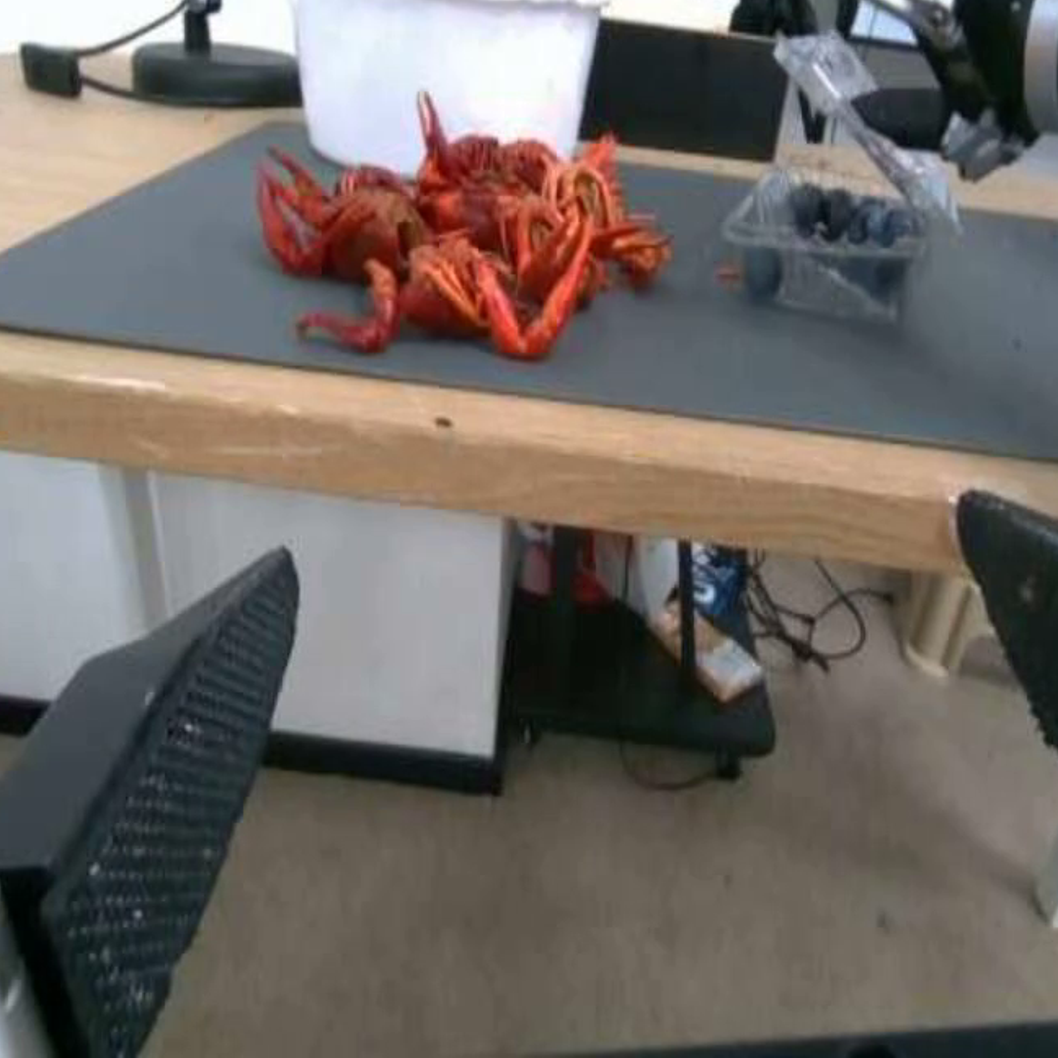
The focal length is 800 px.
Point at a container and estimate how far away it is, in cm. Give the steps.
Location: (500, 64)
Edge pixels: (299, 69), (586, 84)
Span in the image = √((586 − 299)² + (84 − 69)²) = 287 px
True span ≈ 18.7 cm
Depth = focal length × true span ÷ span in the image = 800 × 18.7 ÷ 287 = 52.1 cm
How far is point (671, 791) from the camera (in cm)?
123.1
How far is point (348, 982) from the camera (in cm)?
96.6
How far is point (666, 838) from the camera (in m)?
1.167
